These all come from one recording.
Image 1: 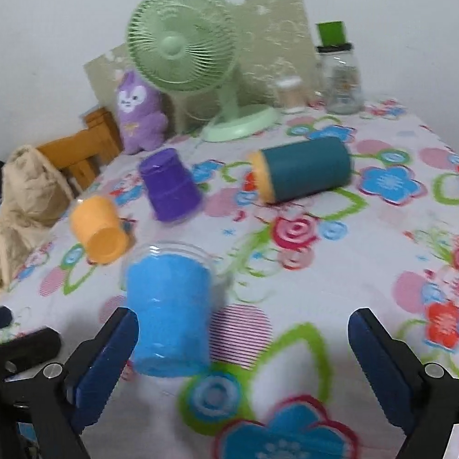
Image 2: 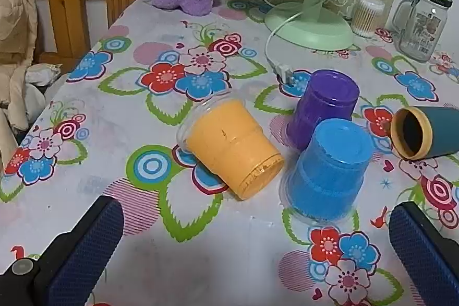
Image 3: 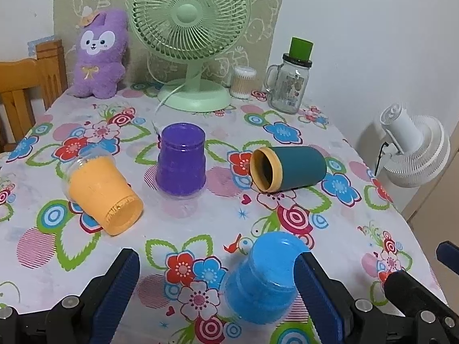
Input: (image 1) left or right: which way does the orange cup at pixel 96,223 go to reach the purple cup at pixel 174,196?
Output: right
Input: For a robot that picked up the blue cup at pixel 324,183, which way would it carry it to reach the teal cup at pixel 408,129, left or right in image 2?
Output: right
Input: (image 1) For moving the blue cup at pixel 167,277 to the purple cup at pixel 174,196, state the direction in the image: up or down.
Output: up
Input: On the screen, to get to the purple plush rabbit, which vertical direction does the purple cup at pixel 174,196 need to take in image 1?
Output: up
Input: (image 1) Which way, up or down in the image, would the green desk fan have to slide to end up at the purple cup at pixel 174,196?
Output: down
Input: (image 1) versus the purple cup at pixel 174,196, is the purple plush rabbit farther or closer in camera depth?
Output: farther
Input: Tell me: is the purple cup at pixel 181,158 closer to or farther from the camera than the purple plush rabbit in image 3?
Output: closer
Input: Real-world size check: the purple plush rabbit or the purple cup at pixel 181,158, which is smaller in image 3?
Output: purple cup
